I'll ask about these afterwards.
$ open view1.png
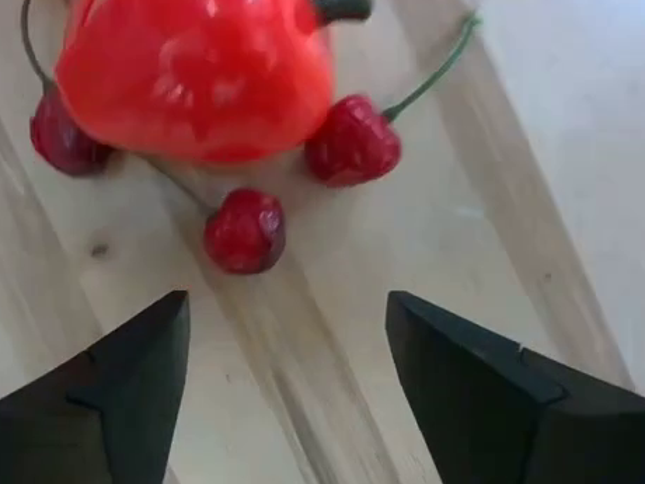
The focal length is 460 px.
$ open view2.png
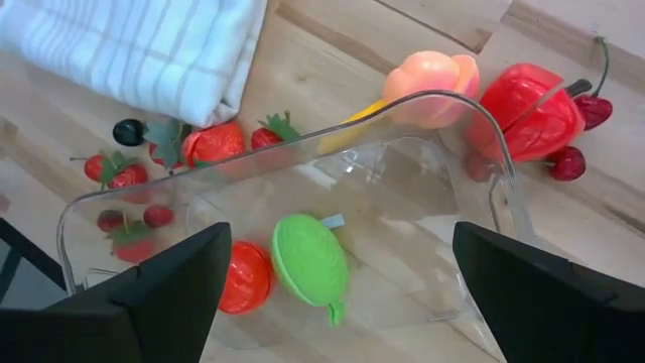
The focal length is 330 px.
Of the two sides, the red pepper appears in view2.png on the right.
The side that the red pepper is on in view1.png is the left.
